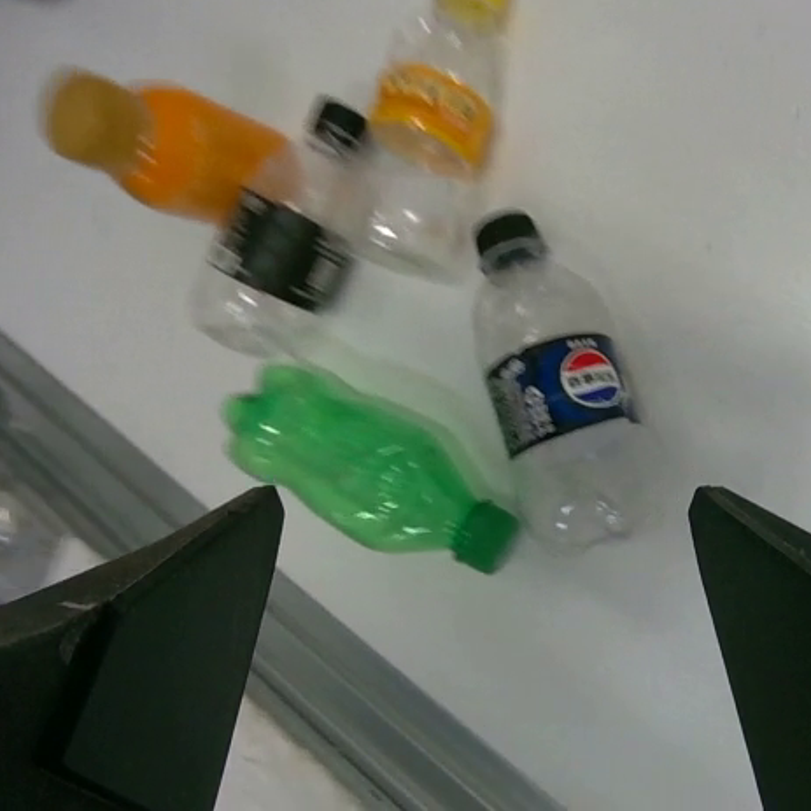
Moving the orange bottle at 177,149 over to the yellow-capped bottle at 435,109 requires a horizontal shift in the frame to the right.
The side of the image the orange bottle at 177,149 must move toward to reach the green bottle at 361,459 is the right.
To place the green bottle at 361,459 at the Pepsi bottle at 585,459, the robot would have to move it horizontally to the right in the image.
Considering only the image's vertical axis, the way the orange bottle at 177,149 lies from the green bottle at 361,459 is up.
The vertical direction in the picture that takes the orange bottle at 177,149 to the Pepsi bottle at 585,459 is down.
